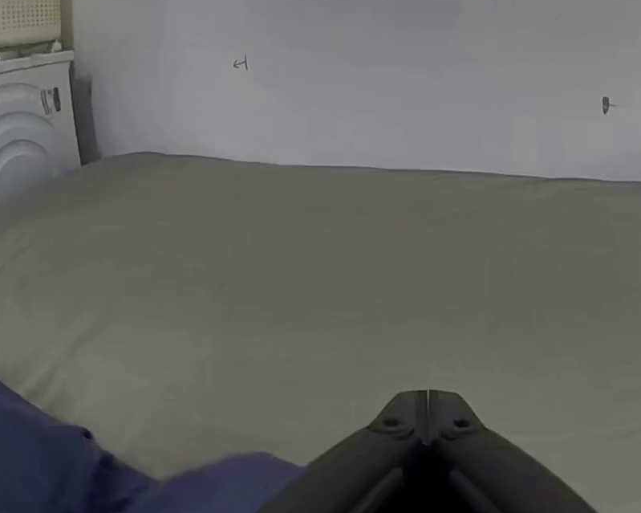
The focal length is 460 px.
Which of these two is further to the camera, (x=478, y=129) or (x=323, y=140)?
(x=323, y=140)

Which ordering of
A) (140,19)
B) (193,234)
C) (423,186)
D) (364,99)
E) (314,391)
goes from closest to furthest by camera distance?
1. (314,391)
2. (193,234)
3. (423,186)
4. (364,99)
5. (140,19)

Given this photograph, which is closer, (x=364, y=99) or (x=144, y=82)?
(x=364, y=99)

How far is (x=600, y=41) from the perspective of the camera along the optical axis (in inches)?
33.40

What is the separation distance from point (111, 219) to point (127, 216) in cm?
3.5

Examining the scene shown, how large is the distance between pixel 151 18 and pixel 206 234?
88.1 cm

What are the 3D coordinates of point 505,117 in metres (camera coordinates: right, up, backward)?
(0.445, 0.338, -1.011)

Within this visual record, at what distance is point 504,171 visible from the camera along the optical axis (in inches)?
42.04

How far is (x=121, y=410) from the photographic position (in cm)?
39.9

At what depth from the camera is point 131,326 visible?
52.3 cm

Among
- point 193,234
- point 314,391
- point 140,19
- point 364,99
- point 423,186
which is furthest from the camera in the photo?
point 140,19

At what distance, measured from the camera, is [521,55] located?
3.065ft

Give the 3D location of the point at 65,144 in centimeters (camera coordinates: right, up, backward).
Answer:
(-83.2, 31.7, -131.2)

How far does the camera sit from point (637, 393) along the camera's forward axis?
0.343m

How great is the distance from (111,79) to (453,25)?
3.623 feet

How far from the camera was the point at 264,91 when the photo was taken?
1198 millimetres

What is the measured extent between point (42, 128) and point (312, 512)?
1.474 metres

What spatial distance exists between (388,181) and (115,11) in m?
1.061

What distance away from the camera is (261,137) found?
1259 millimetres

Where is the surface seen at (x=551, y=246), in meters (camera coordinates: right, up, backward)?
(0.350, 0.009, -0.635)

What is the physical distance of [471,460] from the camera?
77 mm

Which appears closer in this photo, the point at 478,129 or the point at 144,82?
the point at 478,129

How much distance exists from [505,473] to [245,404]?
0.362 meters
